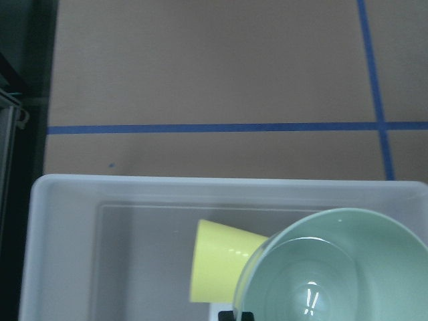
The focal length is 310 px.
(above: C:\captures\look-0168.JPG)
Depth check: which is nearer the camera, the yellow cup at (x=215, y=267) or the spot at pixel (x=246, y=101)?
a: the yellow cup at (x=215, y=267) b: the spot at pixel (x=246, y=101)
a
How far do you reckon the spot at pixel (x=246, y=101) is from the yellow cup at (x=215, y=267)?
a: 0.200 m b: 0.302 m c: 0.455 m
a
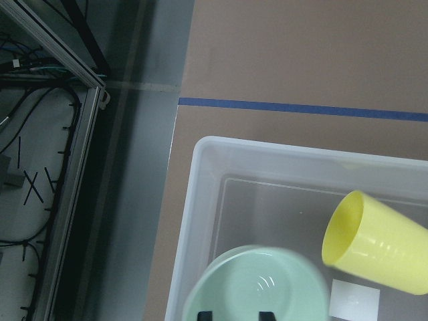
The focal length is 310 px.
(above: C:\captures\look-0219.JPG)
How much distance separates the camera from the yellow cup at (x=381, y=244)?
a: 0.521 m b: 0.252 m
b
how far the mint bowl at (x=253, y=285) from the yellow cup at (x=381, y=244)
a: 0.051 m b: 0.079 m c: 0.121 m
c
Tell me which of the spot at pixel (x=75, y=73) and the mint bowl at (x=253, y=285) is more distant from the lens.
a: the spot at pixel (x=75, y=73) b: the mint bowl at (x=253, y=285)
a
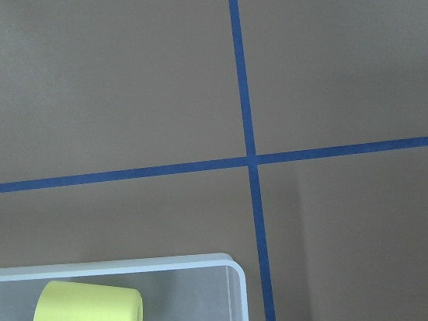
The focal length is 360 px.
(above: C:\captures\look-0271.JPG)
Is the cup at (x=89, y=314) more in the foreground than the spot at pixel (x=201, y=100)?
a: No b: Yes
b
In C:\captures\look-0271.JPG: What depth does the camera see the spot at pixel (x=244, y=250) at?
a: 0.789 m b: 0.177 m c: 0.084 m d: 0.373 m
d
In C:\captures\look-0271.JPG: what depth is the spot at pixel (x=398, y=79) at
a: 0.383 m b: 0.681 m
a
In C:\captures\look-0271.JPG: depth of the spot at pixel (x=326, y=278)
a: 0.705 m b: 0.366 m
b
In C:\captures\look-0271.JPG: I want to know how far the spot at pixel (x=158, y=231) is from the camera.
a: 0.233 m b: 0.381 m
b
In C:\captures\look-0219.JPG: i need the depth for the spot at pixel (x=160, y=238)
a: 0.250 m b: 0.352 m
b
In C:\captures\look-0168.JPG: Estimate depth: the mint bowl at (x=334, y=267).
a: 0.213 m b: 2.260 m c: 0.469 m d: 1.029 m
a
